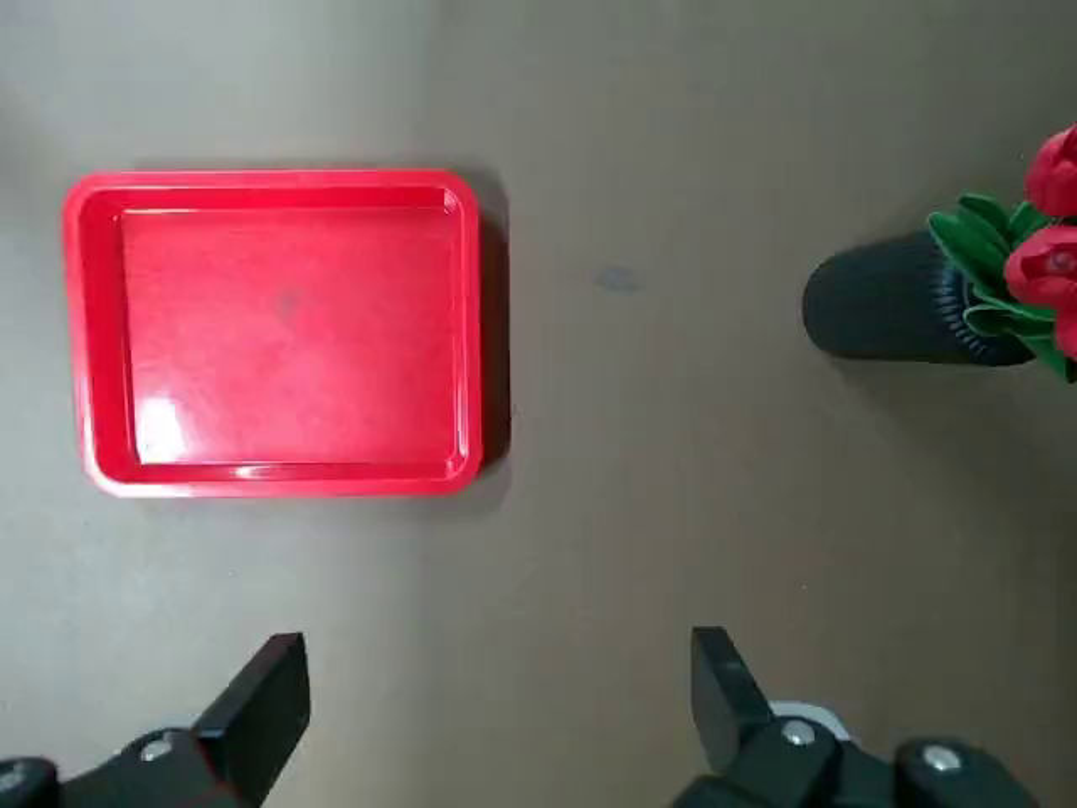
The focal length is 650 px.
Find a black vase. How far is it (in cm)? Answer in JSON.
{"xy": [887, 298], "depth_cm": 43.4}
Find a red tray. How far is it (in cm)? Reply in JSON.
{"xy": [275, 324], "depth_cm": 55.7}
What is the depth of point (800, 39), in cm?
54.4
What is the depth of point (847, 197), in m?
0.56
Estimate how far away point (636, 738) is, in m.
0.60
